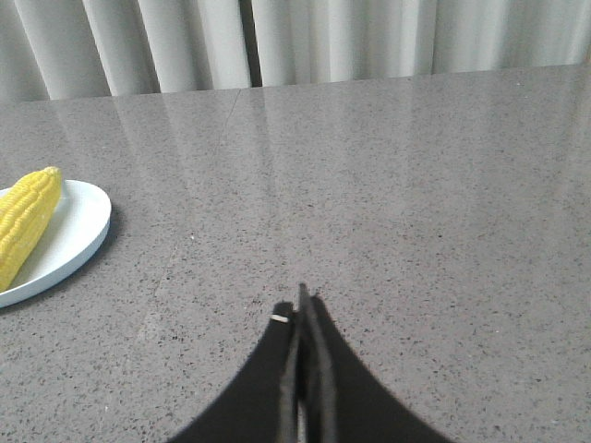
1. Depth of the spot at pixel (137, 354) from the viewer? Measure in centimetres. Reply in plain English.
The depth at the spot at pixel (137, 354) is 31.4 cm.
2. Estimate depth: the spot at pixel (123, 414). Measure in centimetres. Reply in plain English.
Relative to the camera, the spot at pixel (123, 414) sits at a depth of 27.7 cm.
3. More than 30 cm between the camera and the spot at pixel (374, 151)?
yes
